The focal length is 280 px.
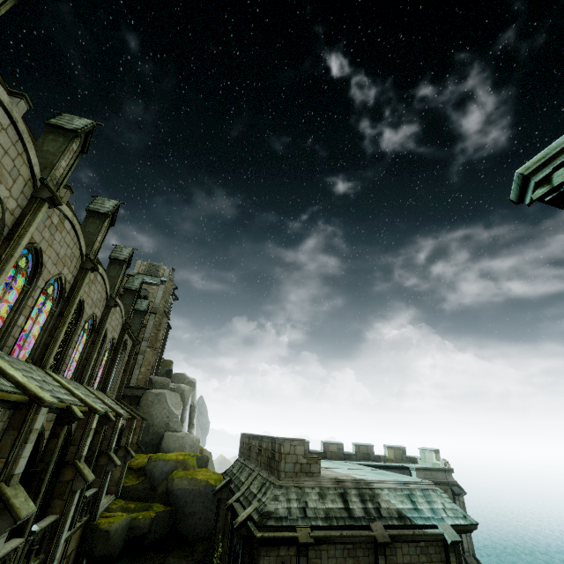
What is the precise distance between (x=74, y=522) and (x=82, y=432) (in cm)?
539

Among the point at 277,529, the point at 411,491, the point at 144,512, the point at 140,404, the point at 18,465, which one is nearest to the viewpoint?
the point at 18,465

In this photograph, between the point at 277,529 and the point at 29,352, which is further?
the point at 29,352

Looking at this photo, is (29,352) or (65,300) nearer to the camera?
(29,352)

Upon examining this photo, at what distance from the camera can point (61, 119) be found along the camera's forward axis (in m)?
13.5

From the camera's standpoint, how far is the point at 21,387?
8602 mm

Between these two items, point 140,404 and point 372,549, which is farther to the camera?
point 140,404

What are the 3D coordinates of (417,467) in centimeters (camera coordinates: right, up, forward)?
(1242, -1703, 2589)

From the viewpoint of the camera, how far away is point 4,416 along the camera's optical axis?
8055mm

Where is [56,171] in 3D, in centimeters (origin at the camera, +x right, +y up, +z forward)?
(-999, 491, 1251)

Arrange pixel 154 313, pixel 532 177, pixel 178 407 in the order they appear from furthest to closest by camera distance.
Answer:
pixel 154 313, pixel 178 407, pixel 532 177

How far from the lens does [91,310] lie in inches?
763

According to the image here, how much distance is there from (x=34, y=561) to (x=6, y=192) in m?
14.0

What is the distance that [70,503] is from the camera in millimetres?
12219

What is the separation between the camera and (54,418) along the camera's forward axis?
1099 cm

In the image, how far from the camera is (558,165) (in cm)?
362

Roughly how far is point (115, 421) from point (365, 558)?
16197 millimetres

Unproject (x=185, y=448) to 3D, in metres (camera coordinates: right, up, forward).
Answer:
(-10.30, -17.73, 30.09)

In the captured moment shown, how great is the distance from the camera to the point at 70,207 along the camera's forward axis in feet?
66.1

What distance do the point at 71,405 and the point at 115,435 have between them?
901 cm

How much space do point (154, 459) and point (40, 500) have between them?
655 inches

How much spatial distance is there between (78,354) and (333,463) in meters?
21.7

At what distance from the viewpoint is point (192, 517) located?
2202 centimetres
